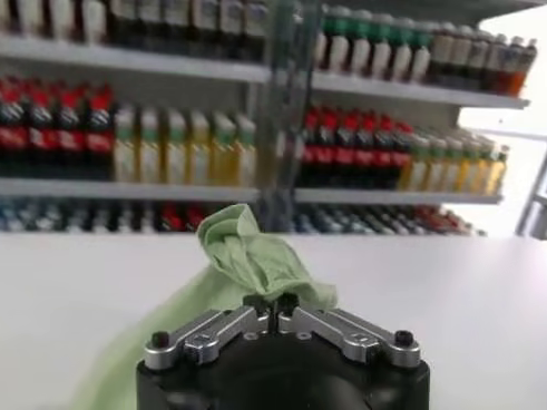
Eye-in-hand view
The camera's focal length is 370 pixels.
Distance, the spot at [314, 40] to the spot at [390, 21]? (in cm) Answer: 35.5 centimeters.
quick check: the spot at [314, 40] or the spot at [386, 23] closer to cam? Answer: The spot at [314, 40].
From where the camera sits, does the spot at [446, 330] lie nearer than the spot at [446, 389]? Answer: No.
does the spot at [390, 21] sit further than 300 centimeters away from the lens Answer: No.
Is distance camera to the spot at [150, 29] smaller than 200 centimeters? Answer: Yes.
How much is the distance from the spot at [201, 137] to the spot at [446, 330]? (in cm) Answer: 80.7 centimeters.
